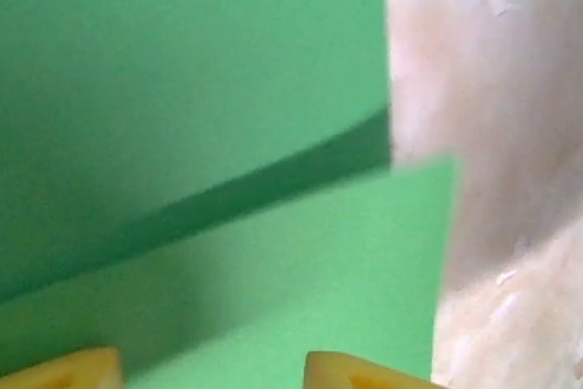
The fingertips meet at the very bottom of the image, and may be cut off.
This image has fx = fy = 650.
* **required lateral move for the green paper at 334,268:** Right
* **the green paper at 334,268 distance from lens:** 5.1 inches
